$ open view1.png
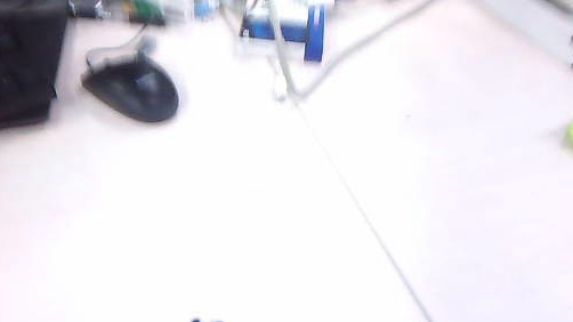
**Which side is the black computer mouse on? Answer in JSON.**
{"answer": "left"}

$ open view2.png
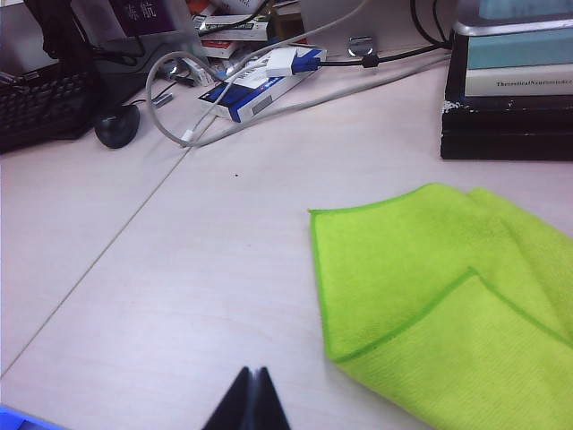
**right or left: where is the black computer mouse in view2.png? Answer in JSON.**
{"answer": "left"}

